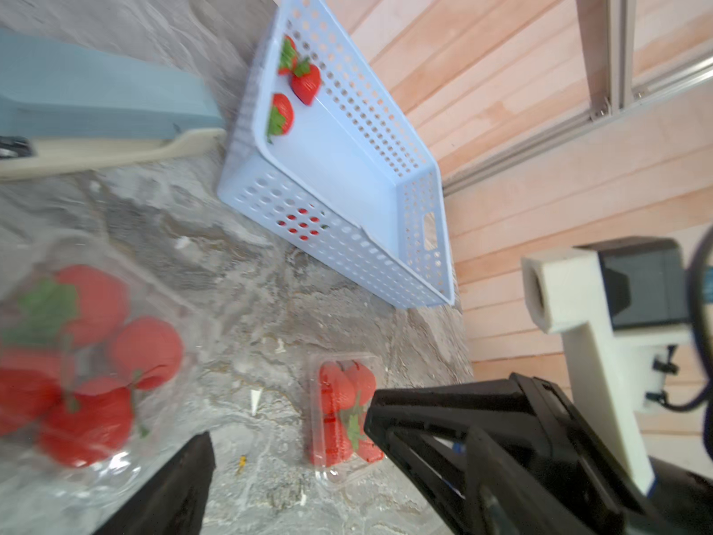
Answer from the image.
is the camera less than 5.9 inches away from point (469,512)
Write 1 for yes and 0 for no.

1

what depth is point (219,207) at
No need to be exact.

10 inches.

How far is point (516,102) from me, looking through this camera? No need to be exact.

26 inches.

Depth to point (300,42), please. No need to be exact.

14 inches.

What's the range from the camera to point (328,435)? No need to be exact.

10 inches.

